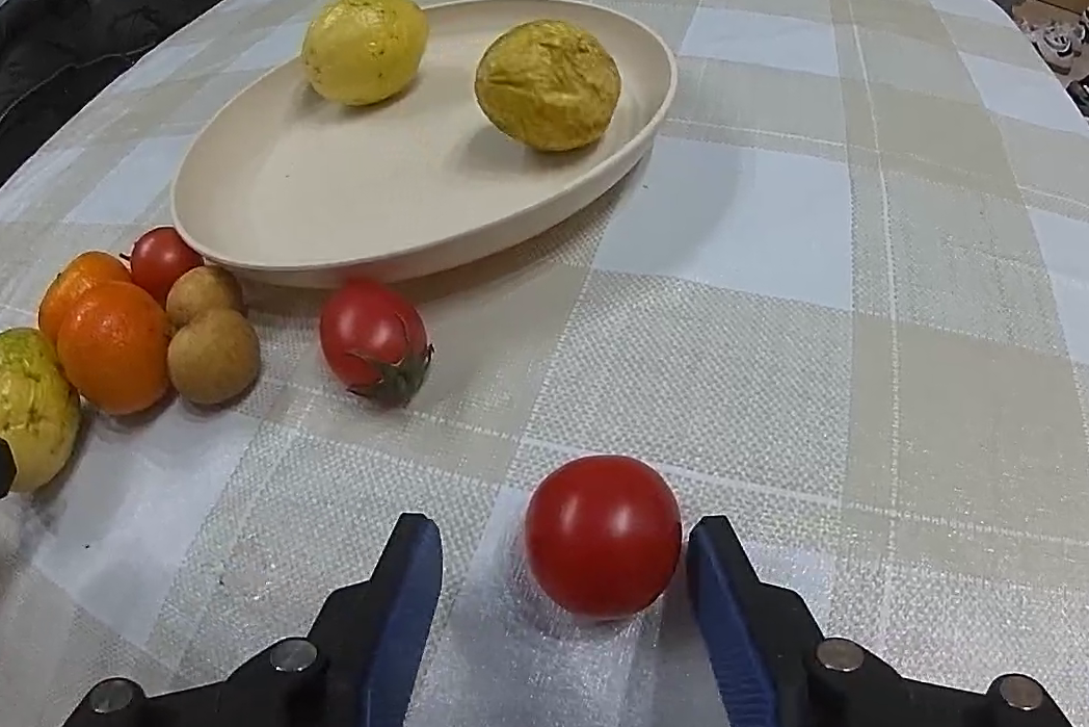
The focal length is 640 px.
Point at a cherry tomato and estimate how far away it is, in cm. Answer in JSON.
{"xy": [164, 257], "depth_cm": 18.1}
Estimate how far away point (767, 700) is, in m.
0.072
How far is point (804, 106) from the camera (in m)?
0.231
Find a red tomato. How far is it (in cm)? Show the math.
Position in the image: (603, 524)
Endpoints: (602, 456), (602, 619)
Size in pixels = 619 - 456 = 163 px
Physical size ≈ 3.0 cm
Depth = focal length × physical size / size in pixels = 640 × 3.0 / 163 = 11.8 cm
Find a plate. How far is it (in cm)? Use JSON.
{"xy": [309, 191], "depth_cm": 22.5}
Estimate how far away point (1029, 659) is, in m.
0.100
